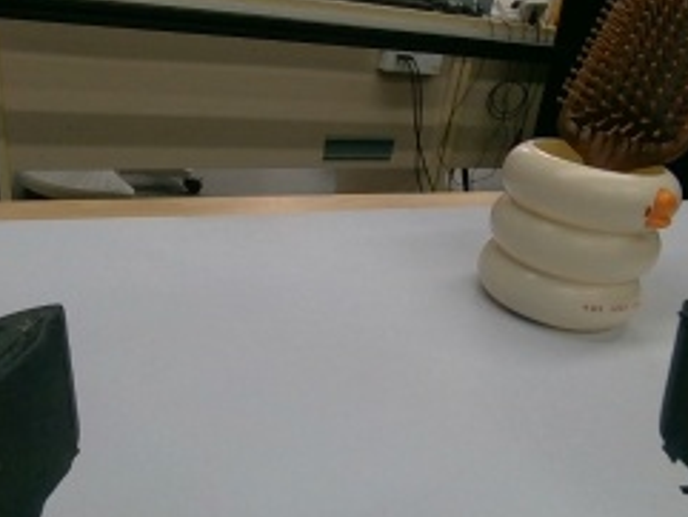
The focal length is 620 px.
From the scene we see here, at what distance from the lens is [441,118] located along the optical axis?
1.779m

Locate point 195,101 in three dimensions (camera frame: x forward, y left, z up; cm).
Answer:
(146.4, 35.3, 37.0)

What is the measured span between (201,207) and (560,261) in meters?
0.302

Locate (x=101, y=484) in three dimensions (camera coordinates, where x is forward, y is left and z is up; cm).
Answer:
(21.9, 9.0, -8.3)

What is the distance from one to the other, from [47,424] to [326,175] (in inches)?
65.15

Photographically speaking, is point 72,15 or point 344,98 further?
point 344,98

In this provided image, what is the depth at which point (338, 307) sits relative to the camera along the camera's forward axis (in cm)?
37.2

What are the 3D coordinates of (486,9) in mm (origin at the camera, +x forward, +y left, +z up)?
(1773, -391, 685)

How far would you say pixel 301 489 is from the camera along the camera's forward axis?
23.3 centimetres

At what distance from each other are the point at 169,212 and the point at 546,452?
361 mm

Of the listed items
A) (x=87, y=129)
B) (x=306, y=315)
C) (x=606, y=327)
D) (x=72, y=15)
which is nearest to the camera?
(x=306, y=315)

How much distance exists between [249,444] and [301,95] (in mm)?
1405

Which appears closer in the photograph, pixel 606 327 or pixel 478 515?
pixel 478 515

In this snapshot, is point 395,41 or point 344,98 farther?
point 344,98

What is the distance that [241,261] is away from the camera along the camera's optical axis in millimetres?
410

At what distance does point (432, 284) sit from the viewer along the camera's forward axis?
423 mm

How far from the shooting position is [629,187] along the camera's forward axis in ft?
1.145

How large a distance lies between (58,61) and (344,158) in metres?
0.748

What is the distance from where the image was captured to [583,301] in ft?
1.224

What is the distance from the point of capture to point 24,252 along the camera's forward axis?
14.72 inches

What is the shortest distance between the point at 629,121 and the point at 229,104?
1239 millimetres

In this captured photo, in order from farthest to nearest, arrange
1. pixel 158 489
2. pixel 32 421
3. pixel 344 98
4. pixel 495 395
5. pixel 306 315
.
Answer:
pixel 344 98
pixel 306 315
pixel 495 395
pixel 158 489
pixel 32 421

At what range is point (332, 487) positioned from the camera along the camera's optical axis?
23.7 cm
